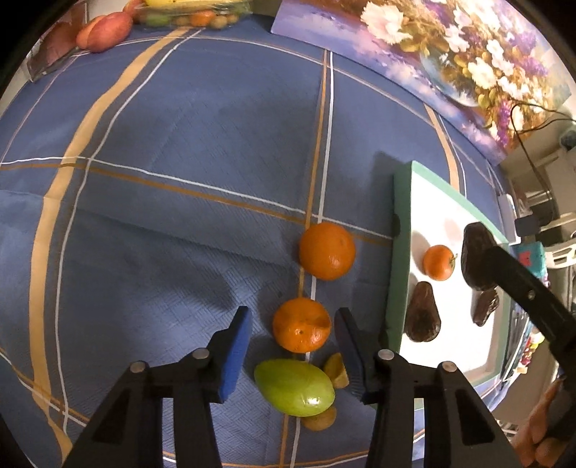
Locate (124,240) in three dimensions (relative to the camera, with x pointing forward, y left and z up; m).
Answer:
(0.117, 0.112, 0.008)

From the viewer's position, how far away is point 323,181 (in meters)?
0.170

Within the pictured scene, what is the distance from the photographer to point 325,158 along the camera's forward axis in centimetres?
17.5

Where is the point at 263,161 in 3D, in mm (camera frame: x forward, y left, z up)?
(157, 21, 70)

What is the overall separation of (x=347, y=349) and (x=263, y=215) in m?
0.102

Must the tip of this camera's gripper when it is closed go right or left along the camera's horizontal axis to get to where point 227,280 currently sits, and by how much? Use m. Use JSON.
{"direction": "left", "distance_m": 0.040}

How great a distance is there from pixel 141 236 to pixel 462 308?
327 mm

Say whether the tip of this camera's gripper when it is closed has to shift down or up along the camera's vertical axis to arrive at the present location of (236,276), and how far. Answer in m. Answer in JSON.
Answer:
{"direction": "up", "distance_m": 0.020}

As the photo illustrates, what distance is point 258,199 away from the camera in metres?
0.151

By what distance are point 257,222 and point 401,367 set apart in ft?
0.399

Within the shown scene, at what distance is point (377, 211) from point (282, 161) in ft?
0.303

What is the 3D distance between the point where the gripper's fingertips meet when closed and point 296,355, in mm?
37

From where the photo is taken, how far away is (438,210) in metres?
0.213

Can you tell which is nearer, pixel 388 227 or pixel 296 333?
pixel 296 333

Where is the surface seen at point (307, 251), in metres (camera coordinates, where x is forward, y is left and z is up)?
(0.134, -0.010, 0.001)

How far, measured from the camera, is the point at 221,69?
6.34 inches

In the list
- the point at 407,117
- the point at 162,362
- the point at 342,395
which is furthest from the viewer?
the point at 407,117

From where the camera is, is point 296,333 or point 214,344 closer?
point 214,344

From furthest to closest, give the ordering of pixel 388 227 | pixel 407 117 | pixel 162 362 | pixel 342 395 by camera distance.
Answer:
pixel 407 117 > pixel 388 227 > pixel 342 395 > pixel 162 362

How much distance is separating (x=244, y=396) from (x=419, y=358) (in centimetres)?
16.3

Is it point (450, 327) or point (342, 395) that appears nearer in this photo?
point (342, 395)

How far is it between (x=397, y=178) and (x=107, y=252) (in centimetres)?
25.2

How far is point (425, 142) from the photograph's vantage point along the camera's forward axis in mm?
232

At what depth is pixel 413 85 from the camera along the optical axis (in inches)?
9.91

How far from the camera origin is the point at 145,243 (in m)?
0.122

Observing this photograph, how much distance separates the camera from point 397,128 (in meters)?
0.218

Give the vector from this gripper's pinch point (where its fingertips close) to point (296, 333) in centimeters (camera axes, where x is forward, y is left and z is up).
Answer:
(-0.9, -0.3, -1.2)
